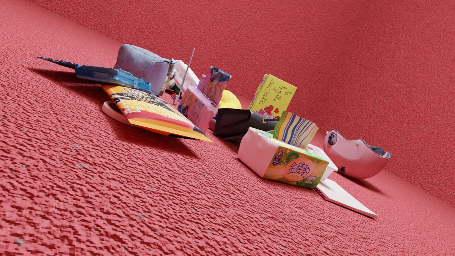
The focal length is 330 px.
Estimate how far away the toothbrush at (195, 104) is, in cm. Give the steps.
Edges: (182, 96), (216, 113)
Real span across the line of sight ≈ 12.7 cm
Apparent span = sqrt((216 - 182)^2 + (113 - 96)^2) = 38 px
Depth = focal length * real span / apparent span = 330 * 12.7 / 38 = 110.3 cm
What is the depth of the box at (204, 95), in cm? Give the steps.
Edges: (219, 69), (190, 121)
Real span across the line of sight ≈ 14.9 cm
Apparent span = sqrt((219 - 190)^2 + (121 - 69)^2) = 60 px
Depth = focal length * real span / apparent span = 330 * 14.9 / 60 = 82.0 cm
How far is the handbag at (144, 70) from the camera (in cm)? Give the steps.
Edges: (117, 54), (169, 79)
Real span across the line of sight ≈ 17.8 cm
Apparent span = sqrt((169 - 117)^2 + (79 - 54)^2) = 58 px
Depth = focal length * real span / apparent span = 330 * 17.8 / 58 = 101.3 cm
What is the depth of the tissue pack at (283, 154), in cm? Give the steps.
Edges: (240, 160), (326, 160)
Real span across the line of sight ≈ 19.3 cm
Apparent span = 326 - 240 = 86 px
Depth = focal length * real span / apparent span = 330 * 19.3 / 86 = 74.1 cm
